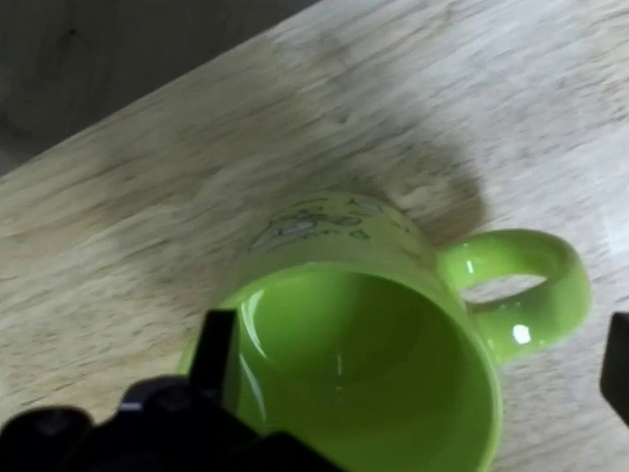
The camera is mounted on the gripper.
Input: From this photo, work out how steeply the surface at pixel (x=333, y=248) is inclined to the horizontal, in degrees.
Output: 89
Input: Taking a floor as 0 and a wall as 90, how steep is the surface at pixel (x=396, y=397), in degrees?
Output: 81
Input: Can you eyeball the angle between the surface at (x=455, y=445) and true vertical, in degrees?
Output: 3
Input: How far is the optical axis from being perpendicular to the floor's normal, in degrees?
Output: 75
